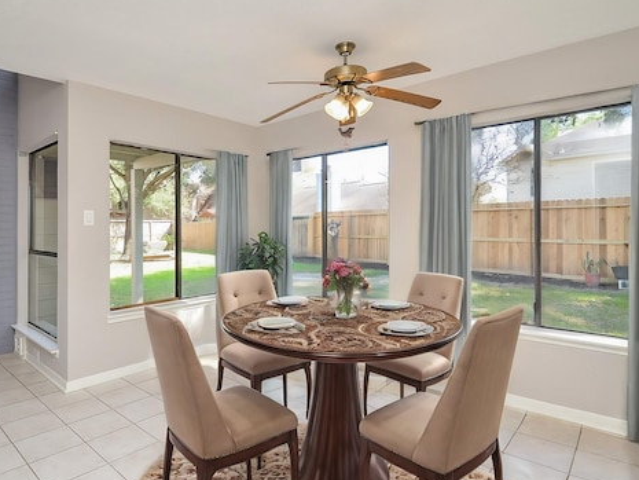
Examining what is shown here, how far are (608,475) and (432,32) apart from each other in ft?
9.08

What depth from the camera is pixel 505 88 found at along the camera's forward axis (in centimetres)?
320

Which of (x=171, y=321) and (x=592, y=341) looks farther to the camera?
(x=592, y=341)

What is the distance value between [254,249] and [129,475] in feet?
8.71

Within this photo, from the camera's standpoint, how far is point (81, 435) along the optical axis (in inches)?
96.6

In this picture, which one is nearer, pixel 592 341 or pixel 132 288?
pixel 592 341

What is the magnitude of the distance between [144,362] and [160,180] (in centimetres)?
186

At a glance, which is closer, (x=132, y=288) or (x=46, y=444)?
(x=46, y=444)

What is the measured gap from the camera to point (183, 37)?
2520 mm

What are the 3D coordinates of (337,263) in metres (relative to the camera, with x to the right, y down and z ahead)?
(0.09, 0.13, 2.21)

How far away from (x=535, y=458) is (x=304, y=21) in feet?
9.64

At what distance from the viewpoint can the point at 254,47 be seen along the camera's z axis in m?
2.70

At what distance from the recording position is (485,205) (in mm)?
3484

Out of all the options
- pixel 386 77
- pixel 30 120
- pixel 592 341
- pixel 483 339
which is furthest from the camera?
pixel 30 120

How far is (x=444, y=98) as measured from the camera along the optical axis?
3.46m

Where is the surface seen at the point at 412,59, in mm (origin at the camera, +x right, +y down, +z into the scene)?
(680, -1345, 3044)

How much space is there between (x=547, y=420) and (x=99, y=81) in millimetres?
4365

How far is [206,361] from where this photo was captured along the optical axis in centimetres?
407

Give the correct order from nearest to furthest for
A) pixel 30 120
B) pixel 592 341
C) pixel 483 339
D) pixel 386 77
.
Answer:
1. pixel 483 339
2. pixel 386 77
3. pixel 592 341
4. pixel 30 120

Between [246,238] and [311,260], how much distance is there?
0.81 metres

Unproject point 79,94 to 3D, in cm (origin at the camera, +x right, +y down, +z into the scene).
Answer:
(-205, -124, 316)

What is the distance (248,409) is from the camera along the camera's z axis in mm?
1783

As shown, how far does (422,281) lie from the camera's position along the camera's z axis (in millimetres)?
3058
